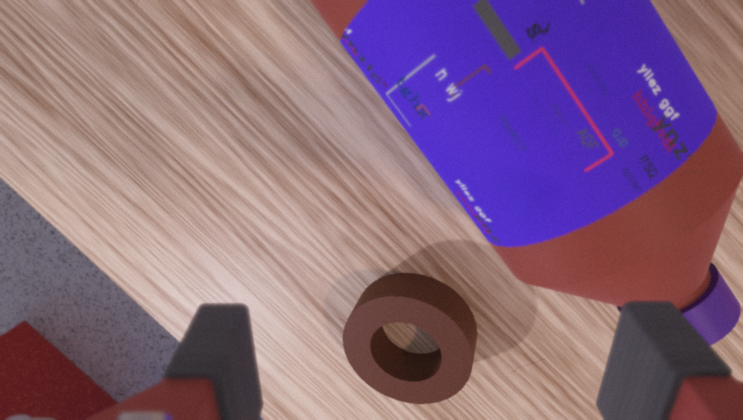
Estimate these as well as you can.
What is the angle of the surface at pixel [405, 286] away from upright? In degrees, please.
around 0°
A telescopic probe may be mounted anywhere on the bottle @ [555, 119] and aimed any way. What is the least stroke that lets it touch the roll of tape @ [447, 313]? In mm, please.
around 45 millimetres
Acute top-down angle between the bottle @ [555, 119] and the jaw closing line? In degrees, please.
around 51°
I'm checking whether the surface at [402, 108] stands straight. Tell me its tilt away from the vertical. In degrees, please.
around 42°
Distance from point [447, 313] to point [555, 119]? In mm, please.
around 111 millimetres
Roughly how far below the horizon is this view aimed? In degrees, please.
around 60°
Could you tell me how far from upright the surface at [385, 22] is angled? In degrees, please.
around 68°
